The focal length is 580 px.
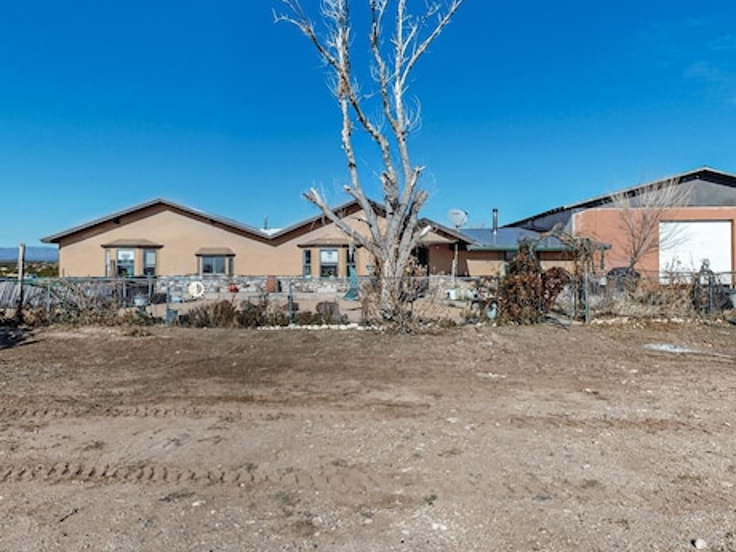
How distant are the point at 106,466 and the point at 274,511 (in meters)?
1.79

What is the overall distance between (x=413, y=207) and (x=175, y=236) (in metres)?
16.8

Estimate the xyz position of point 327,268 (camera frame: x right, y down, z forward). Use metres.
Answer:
(-1.95, -0.40, 28.73)

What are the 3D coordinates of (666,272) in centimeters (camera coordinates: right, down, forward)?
(828, -8, 1526)

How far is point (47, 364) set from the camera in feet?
32.9

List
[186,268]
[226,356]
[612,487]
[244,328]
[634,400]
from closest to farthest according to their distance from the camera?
[612,487] < [634,400] < [226,356] < [244,328] < [186,268]

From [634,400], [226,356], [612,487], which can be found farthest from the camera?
[226,356]

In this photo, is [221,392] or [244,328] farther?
[244,328]

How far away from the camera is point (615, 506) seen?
3.93m

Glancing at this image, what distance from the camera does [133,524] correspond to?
3.94 meters

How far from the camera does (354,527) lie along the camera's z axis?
3791 mm

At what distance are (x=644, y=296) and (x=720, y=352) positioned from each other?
4.83 metres

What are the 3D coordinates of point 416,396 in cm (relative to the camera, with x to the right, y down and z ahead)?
(63, 151, 726)

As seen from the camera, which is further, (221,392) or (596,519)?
(221,392)

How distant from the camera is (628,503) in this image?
3975mm

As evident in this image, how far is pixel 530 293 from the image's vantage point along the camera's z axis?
45.4 ft

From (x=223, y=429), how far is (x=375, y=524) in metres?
2.61

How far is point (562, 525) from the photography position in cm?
369

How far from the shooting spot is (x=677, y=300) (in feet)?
46.8

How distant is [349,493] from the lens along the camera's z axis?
431cm

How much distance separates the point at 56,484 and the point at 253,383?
363cm

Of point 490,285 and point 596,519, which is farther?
point 490,285

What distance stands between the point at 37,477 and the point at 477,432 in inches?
148
